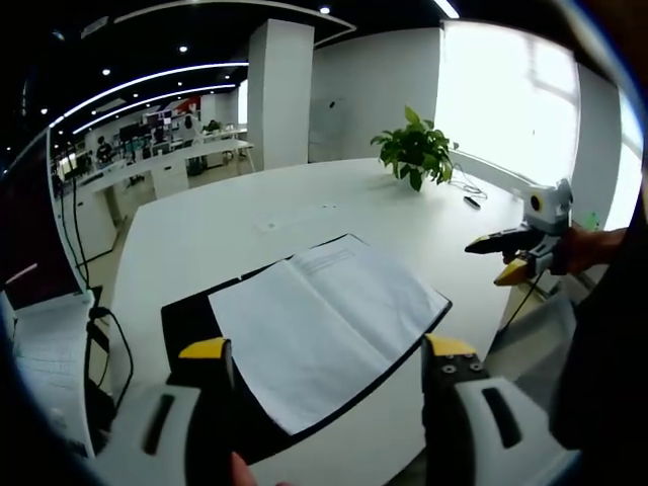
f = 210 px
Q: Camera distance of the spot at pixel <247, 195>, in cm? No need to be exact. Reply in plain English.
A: The range from the camera to the spot at pixel <247, 195> is 78 cm.
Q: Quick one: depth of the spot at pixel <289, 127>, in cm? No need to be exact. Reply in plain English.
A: The distance between the lens and the spot at pixel <289, 127> is 261 cm.
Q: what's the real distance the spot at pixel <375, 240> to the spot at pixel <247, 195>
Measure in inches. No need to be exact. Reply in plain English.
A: Straight-line distance, the spot at pixel <375, 240> to the spot at pixel <247, 195>: 20 in.
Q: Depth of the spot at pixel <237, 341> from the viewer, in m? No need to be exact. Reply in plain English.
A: The range from the camera to the spot at pixel <237, 341> is 0.29 m.
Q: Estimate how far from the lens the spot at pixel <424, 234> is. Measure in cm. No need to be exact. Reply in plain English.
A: The spot at pixel <424, 234> lies at roughly 59 cm from the camera.
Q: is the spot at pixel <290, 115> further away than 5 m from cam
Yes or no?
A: no
